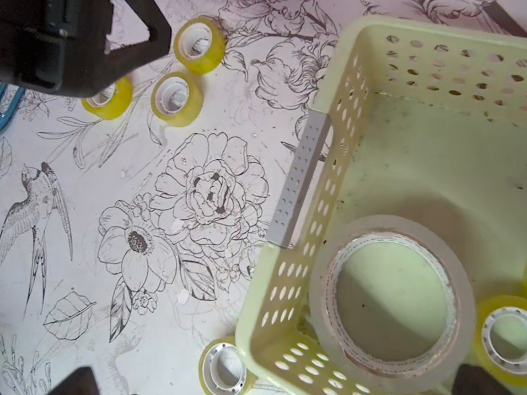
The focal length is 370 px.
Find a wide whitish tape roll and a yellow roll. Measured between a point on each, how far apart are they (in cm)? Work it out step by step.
Wide whitish tape roll: pixel (395, 374), depth ≈ 21.5 cm
Yellow roll: pixel (200, 39), depth ≈ 37.3 cm
Gap in the image plane ≈ 27.6 cm
Depth gap = 37.3 − 21.5 = 15.8 cm
Straight-line distance = √(gap in the image plane² + depth gap²) = √(27.6² + 15.8²) = 31.8 cm
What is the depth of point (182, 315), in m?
0.315
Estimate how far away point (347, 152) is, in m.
0.284
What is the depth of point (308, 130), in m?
0.227
